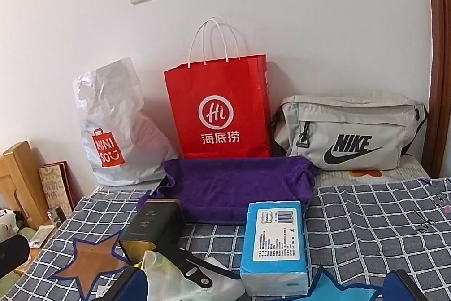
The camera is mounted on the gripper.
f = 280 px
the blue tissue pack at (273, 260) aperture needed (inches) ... 3.5
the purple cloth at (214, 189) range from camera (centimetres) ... 62.5
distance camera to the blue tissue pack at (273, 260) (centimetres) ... 36.3
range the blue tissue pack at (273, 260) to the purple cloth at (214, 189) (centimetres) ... 30.8
